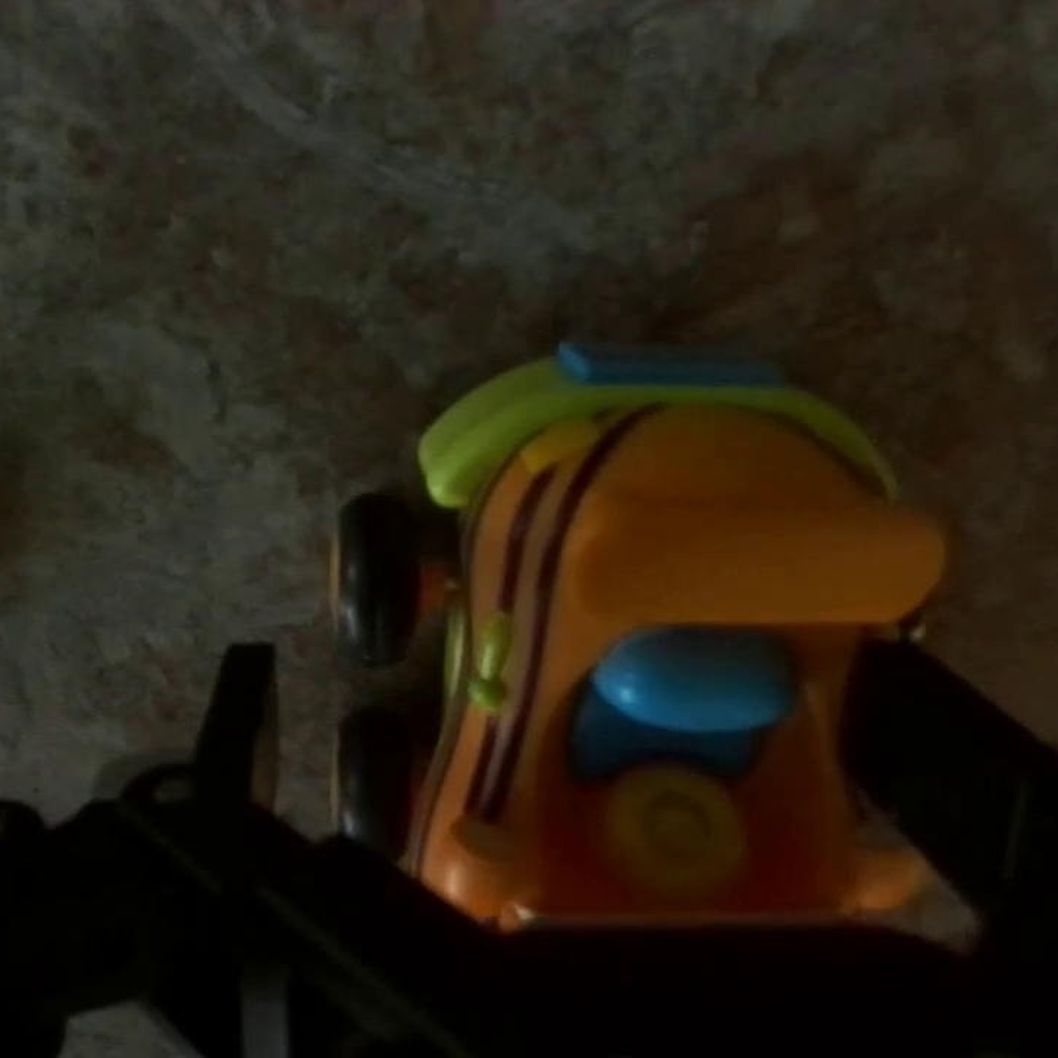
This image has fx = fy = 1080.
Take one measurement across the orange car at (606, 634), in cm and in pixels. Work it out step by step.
Real size ≈ 8.2 cm
Edges: (343, 641), (904, 627)
Size in pixels = √((904 − 343)² + (641 − 627)²) = 561 px
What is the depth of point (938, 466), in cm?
19.4
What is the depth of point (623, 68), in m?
0.164
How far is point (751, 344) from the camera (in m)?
0.183
